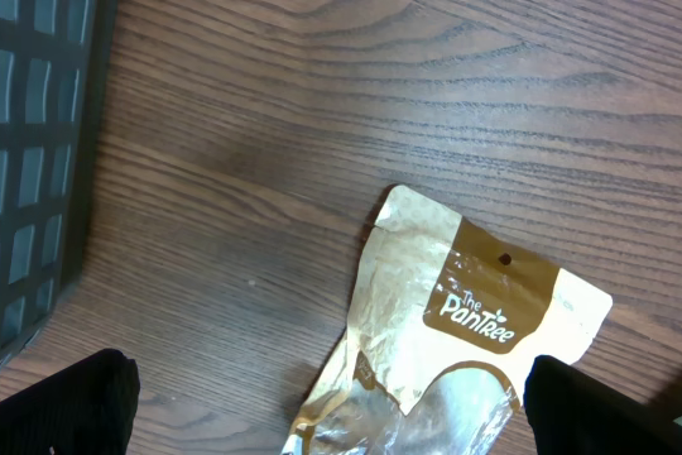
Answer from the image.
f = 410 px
tool tip to the tan-and-brown paper pouch, distance please
Report lengths in inches. -> Approx. 6.0 inches.
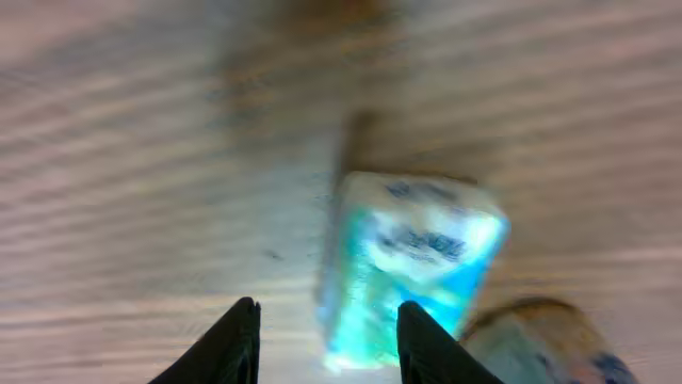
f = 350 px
tool tip to the teal packet, distance please
Report lengths in inches. -> Approx. 1.5 inches.
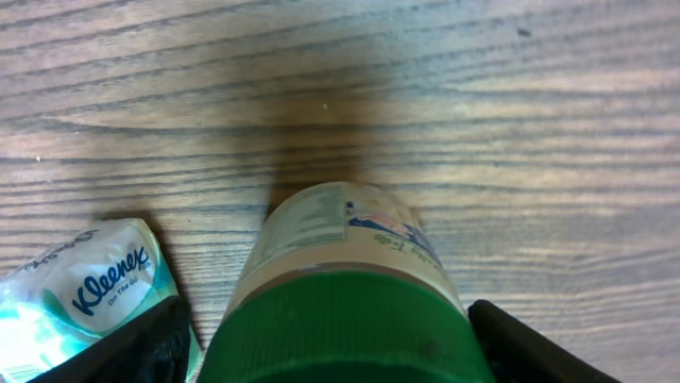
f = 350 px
tool tip to the green-lidded jar, distance please
Report lengths in inches. -> Approx. 1.5 inches.
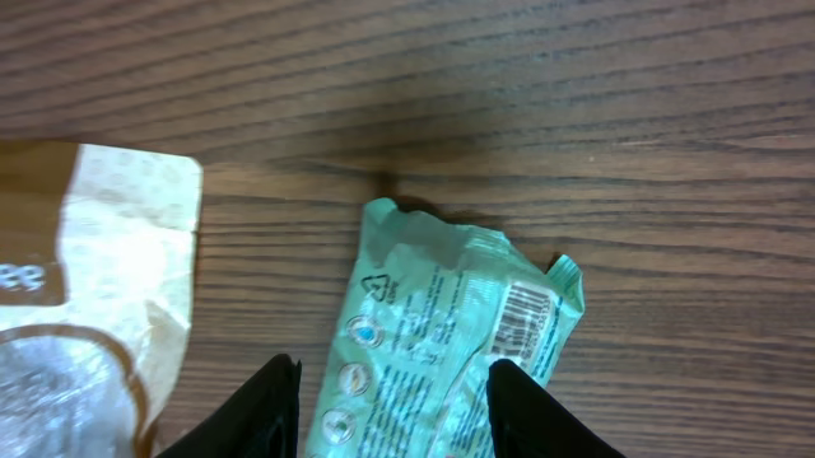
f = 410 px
tool tip to the green packet, distance please
Report lengths in inches. -> Approx. 1.4 inches.
